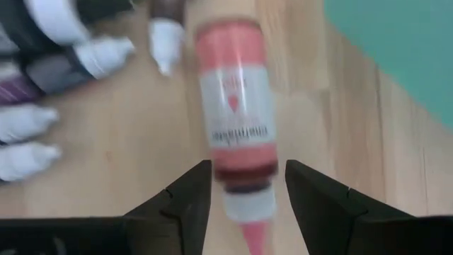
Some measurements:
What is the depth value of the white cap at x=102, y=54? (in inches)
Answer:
4.4
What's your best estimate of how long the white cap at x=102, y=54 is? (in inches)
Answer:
1.0
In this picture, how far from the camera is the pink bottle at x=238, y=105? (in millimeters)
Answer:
104
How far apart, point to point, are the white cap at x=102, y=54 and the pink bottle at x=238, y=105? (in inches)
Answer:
2.8
